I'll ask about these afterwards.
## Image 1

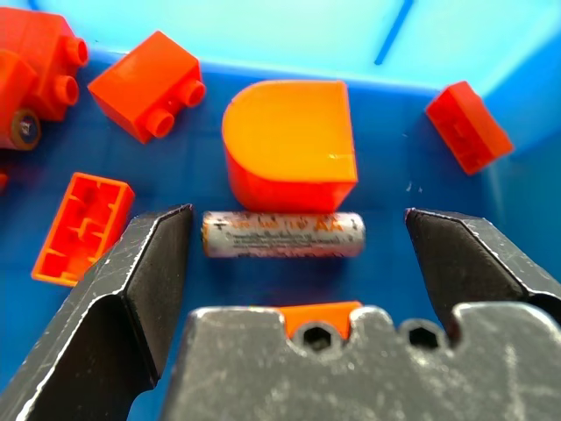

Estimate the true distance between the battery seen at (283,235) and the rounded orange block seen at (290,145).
0.028 meters.
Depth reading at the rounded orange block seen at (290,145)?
0.095 meters.
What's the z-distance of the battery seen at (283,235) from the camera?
0.106 meters.
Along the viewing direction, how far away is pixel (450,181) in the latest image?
0.135 meters.
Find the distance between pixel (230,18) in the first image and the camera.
0.121 meters.
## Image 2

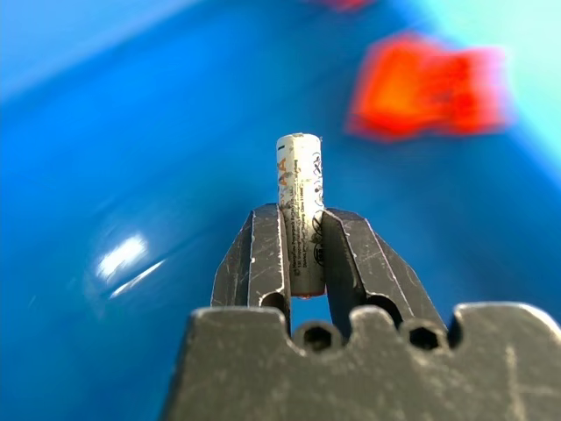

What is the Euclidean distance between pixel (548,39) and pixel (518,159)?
0.052 meters.
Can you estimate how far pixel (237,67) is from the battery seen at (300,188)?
0.071 meters.
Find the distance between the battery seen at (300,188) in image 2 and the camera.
0.101 meters.
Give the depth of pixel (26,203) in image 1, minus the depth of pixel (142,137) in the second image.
-0.025 meters.
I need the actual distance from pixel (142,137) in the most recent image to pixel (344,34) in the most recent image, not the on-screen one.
0.093 meters.
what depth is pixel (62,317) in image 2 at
0.118 meters.
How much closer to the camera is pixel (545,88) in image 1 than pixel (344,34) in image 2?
0.024 meters.
